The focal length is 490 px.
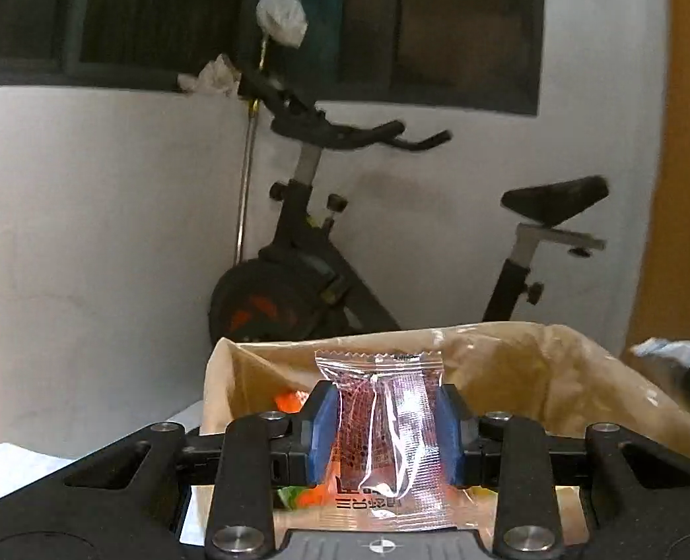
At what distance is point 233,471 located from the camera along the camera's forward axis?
0.263 ft

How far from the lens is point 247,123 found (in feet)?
5.362

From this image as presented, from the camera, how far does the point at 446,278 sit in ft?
4.660

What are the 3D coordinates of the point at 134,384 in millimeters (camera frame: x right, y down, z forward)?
(-619, 304, 1328)

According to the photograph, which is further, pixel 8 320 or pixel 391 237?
pixel 391 237

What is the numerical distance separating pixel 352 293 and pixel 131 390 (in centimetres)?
70.7

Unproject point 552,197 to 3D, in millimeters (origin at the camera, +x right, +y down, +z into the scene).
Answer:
(423, -170, 940)

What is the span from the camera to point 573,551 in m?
0.056

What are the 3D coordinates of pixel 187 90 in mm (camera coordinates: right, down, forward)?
(-512, -602, 1440)

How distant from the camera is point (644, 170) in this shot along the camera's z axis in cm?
106.6

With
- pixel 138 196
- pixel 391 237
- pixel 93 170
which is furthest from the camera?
pixel 391 237

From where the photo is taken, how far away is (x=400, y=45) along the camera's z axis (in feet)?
4.845

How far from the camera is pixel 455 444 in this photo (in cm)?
10.9

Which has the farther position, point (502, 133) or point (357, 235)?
point (357, 235)

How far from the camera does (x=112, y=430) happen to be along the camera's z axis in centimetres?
126.3

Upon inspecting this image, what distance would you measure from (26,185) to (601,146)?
1.413 m

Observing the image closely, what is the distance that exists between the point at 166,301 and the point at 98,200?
0.394 meters

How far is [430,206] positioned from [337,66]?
642mm

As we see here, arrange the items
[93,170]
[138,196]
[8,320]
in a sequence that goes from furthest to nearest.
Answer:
1. [138,196]
2. [93,170]
3. [8,320]

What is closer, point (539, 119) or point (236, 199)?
point (539, 119)

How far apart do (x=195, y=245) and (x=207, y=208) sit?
12.7 cm

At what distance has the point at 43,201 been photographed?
988mm

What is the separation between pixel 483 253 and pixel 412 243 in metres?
0.216
